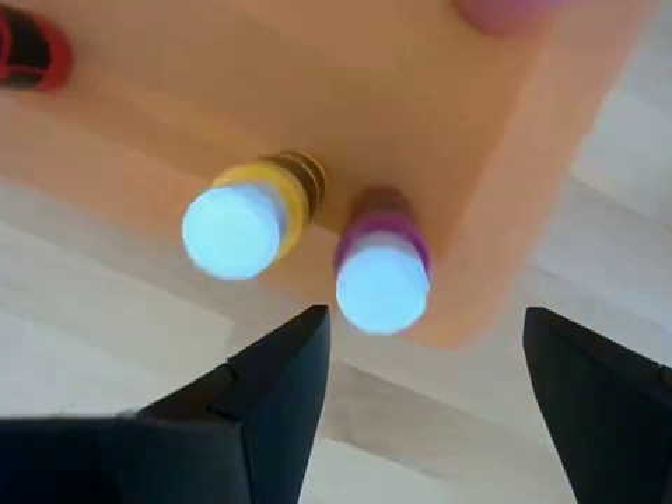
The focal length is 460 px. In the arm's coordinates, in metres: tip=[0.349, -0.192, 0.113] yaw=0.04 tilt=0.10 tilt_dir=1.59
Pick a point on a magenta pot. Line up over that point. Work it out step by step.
Magenta pot: at (382, 273)
Where the gripper would land: (426, 291)
Error right in the picture ≈ -0.013 m
Error up in the picture ≈ 0.007 m
Picture right, in the arm's axes = (cos(yaw), sin(yaw)) = (cos(0.04), sin(0.04)) = (0.999, 0.040)
Picture up, in the arm's axes = (-sin(yaw), cos(yaw)) = (-0.040, 0.999)
Move = error right × picture right + error up × picture up = -0.013 × (0.999, 0.040) + 0.007 × (-0.040, 0.999) = (-0.013, 0.006) m
New position = tip + move = (0.349, -0.192) + (-0.013, 0.006) = (0.336, -0.186) m
Distance to move = √((-0.013)² + 0.006²) = 0.014 m
Lined up before moving (within 0.02 m)? 0.014 < 0.02, so yes
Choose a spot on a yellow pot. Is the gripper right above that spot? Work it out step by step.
Yellow pot: at (245, 224)
Where the gripper would land: (426, 291)
Error right in the picture ≈ -0.050 m
Error up in the picture ≈ 0.020 m
Picture right, in the arm's axes = (cos(yaw), sin(yaw)) = (cos(0.04), sin(0.04)) = (0.999, 0.040)
Picture up, in the arm's axes = (-sin(yaw), cos(yaw)) = (-0.040, 0.999)
Move = error right × picture right + error up × picture up = -0.050 × (0.999, 0.040) + 0.020 × (-0.040, 0.999) = (-0.051, 0.018) m
New position = tip + move = (0.349, -0.192) + (-0.051, 0.018) = (0.298, -0.174) m
Distance to move = √((-0.051)² + 0.018²) = 0.054 m
Lined up (within 0.02 m)? 0.054 ≥ 0.02, so no
